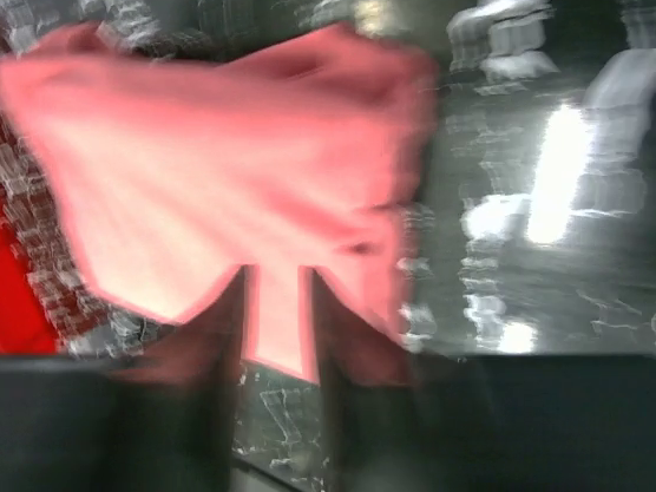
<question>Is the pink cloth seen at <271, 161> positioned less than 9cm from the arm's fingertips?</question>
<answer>Yep</answer>
